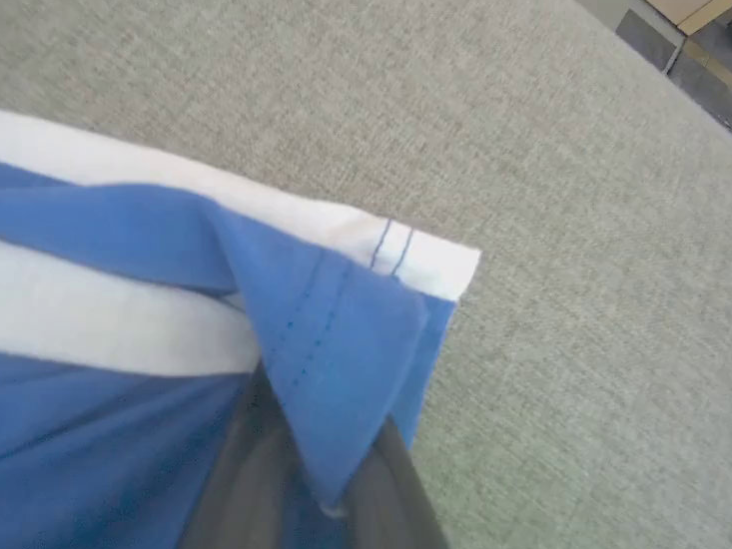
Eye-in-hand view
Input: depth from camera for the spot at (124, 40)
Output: Approximately 10.4 cm
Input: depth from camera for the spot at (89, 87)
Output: Approximately 10.0 cm
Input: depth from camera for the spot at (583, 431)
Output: Approximately 12.3 cm
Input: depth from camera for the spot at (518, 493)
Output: Approximately 11.5 cm
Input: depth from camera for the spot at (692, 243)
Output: Approximately 14.5 cm
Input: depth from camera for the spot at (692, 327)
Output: Approximately 13.9 cm
